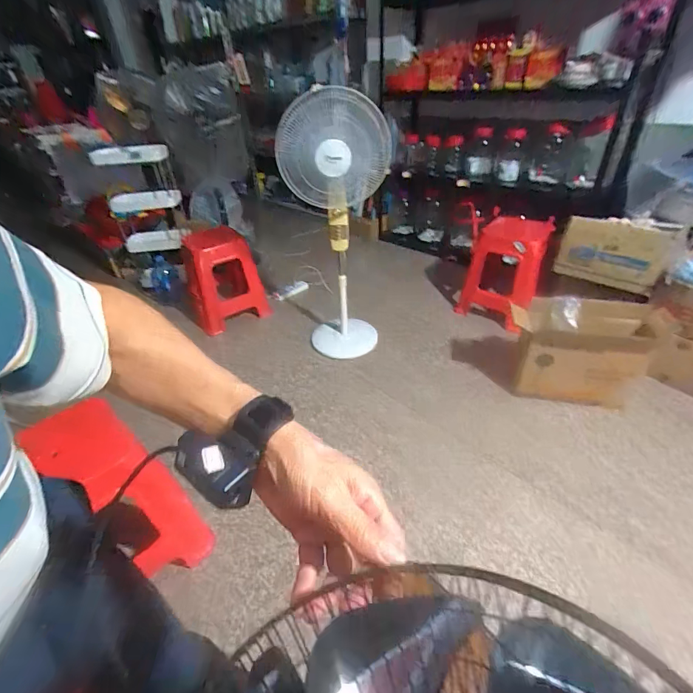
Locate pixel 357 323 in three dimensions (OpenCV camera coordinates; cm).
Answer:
(5.8, -12.9, 202.8)

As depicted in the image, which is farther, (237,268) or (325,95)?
(237,268)

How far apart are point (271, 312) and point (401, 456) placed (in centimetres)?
122.3

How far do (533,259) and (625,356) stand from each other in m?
0.61

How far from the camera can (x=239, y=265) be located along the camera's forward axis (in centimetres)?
194.6

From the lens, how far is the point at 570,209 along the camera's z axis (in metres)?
2.13

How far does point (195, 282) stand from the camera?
2036mm

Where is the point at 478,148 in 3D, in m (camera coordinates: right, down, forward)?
(0.773, -1.166, 2.150)

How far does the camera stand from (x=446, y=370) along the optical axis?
1745 millimetres

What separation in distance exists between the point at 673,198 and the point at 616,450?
1025 mm

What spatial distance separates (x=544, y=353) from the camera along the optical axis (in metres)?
1.44

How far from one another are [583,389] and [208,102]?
7.142 ft

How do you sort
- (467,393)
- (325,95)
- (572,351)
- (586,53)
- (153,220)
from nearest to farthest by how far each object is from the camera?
1. (325,95)
2. (572,351)
3. (467,393)
4. (586,53)
5. (153,220)

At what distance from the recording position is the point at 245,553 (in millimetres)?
1173

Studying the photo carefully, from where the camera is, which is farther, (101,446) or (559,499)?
(559,499)

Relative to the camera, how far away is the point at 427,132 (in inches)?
95.09

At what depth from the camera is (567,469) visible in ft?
4.30

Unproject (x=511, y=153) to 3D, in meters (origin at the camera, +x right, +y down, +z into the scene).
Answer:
(0.930, -1.088, 2.067)

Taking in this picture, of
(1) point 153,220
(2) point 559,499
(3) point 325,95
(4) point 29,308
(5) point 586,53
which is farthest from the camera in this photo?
(1) point 153,220

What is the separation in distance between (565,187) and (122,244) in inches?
101.96

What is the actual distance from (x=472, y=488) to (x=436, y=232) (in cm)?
195.2

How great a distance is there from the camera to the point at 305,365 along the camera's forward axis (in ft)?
5.87

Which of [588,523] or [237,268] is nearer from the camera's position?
[588,523]
